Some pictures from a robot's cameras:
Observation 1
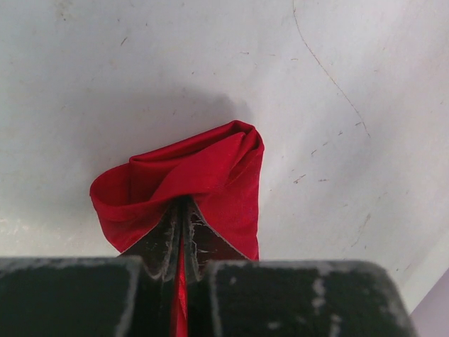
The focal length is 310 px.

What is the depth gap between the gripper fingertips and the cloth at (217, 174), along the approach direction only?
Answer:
0.9 cm.
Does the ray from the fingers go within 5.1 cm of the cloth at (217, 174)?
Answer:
Yep
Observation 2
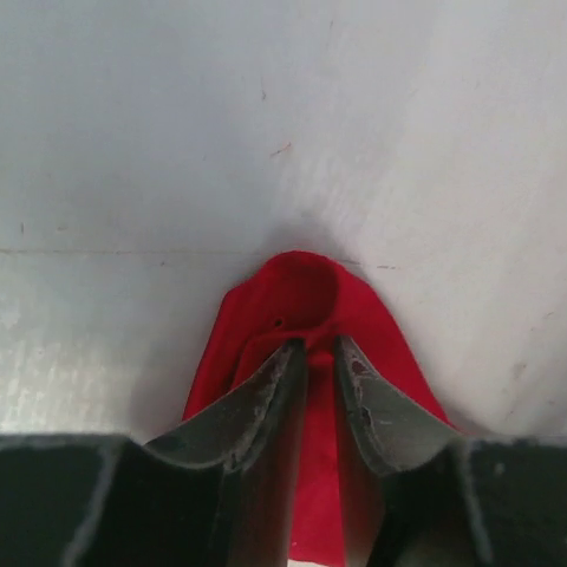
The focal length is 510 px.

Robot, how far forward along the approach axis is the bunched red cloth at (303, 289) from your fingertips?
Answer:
The bunched red cloth at (303, 289): 0.7 cm.
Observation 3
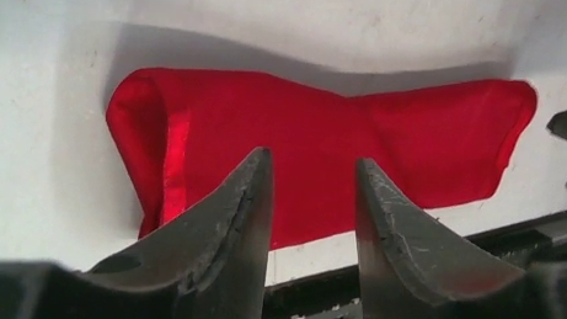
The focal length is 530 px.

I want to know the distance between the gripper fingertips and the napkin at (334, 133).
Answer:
8.9 cm from the fingertips.
